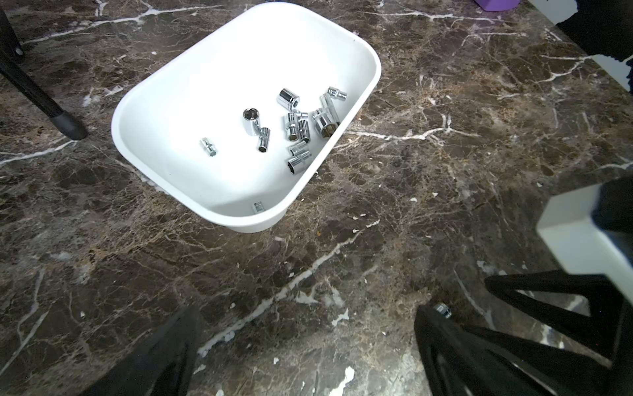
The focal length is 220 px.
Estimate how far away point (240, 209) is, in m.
0.219
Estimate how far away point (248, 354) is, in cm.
17.7
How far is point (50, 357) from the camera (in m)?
0.162
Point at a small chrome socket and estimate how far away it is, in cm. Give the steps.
Position in the image: (264, 132)
Opposite edges: (262, 152), (265, 127)
Apparent size = sqrt((265 - 262)^2 + (152 - 127)^2) = 25 px
Real size ≈ 2.7 cm
Distance = focal length * real size / apparent size = 220 * 2.7 / 25 = 23.8 cm
